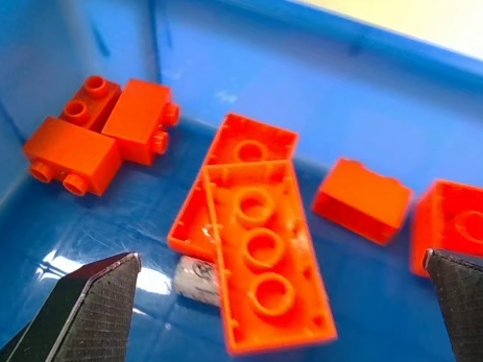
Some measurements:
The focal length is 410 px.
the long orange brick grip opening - 1.2 inches
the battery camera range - 5.7 inches
